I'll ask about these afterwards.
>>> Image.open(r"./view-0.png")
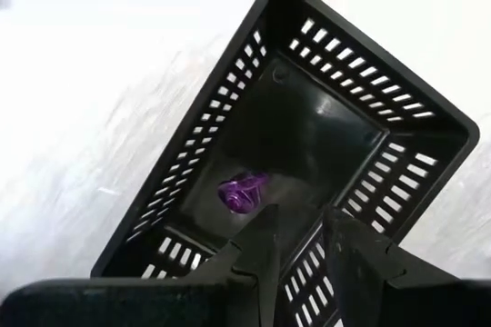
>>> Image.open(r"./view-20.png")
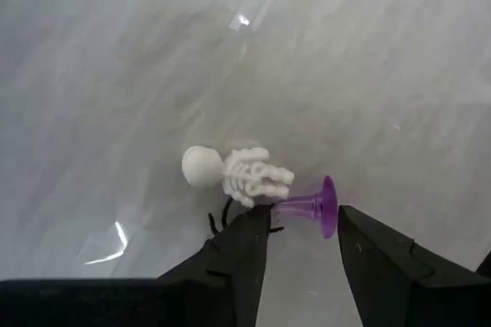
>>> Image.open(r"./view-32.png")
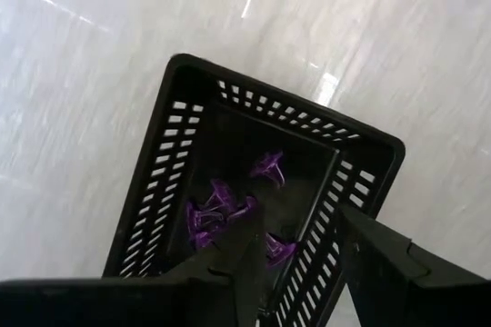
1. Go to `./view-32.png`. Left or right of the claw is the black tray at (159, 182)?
left
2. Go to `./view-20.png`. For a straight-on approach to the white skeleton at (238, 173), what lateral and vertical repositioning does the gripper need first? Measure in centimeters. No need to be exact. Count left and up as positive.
(2, 2)
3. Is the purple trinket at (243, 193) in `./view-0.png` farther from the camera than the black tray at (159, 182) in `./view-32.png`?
Yes
